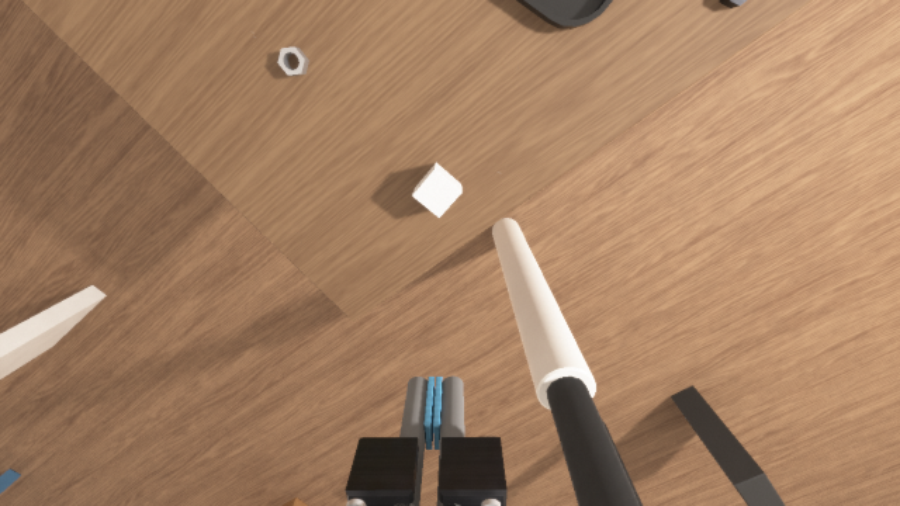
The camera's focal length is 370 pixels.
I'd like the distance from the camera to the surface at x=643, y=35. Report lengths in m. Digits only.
0.391
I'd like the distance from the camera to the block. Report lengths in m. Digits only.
0.418
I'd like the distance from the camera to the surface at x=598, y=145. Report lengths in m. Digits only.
0.436
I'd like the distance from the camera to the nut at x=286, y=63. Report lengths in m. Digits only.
0.397
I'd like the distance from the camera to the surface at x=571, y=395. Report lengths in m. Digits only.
0.515
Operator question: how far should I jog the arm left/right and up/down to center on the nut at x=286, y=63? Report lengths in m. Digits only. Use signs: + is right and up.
-0.176, 0.128
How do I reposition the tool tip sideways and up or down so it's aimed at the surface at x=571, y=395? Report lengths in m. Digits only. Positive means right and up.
0.172, -0.288
